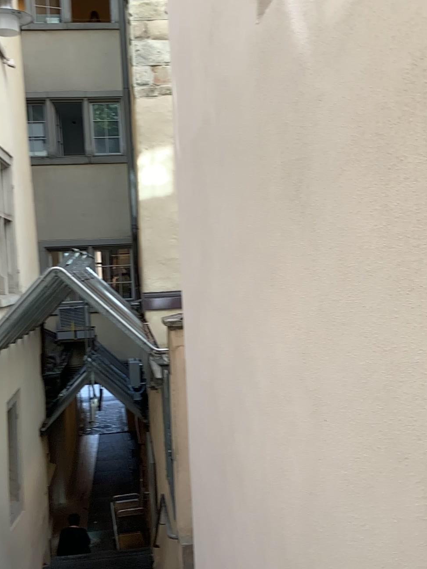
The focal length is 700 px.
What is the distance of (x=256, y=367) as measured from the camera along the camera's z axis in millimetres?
2080

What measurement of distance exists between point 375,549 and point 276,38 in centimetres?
113

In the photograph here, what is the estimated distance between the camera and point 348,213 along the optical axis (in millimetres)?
1228

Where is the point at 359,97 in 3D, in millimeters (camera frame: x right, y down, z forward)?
(236, -303, 1149)

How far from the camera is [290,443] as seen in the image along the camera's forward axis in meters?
1.73

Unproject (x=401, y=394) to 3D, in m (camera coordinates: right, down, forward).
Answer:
(0.28, 0.16, 1.04)

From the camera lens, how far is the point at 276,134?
1.70 m

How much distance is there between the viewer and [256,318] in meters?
2.05

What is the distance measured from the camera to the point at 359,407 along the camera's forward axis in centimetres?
123

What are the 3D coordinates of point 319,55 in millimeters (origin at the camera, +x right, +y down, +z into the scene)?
(200, -433, 1339)

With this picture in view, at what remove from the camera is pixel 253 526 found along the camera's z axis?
89.4 inches

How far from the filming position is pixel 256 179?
1.95m

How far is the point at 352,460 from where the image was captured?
1.28 m

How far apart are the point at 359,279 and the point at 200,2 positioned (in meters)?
2.01
